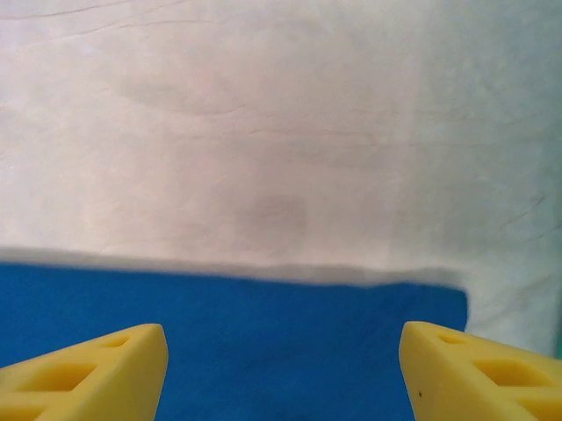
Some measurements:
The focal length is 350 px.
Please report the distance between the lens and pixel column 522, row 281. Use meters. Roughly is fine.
0.14 meters.
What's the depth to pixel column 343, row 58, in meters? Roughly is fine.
0.14 meters.
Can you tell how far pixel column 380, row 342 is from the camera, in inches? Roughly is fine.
5 inches.
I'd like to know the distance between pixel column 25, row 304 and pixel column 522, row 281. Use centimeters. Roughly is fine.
20 centimeters.
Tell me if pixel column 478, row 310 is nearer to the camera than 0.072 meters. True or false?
False.
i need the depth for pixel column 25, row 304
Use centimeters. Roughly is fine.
14 centimeters.
